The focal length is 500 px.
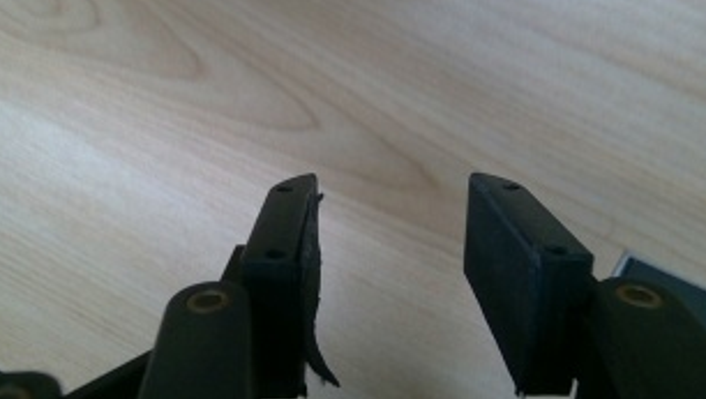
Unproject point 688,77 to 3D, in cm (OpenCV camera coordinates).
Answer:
(9.8, -3.6, 14.4)

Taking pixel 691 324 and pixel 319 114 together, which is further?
pixel 319 114

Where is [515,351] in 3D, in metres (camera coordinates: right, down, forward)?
(0.025, 0.024, 0.080)

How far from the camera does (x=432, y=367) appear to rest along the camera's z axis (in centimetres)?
15.9

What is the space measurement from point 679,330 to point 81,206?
163 millimetres

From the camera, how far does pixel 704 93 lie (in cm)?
14.4

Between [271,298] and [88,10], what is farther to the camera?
[88,10]

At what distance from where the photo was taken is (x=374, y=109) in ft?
0.498

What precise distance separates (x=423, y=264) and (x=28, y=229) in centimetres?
12.9

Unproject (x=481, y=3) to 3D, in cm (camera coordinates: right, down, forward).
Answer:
(3.8, -5.8, 14.6)

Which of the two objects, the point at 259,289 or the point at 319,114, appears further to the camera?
the point at 319,114

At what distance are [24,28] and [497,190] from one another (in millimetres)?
156

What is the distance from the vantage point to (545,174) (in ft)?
0.492

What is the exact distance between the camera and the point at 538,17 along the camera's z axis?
145mm

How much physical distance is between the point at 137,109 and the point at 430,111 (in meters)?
0.092

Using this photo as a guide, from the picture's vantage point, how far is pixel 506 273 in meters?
0.083

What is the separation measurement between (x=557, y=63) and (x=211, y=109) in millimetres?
106

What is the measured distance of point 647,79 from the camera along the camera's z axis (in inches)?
5.70

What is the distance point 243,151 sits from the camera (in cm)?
15.6

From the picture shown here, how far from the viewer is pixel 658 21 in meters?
0.143
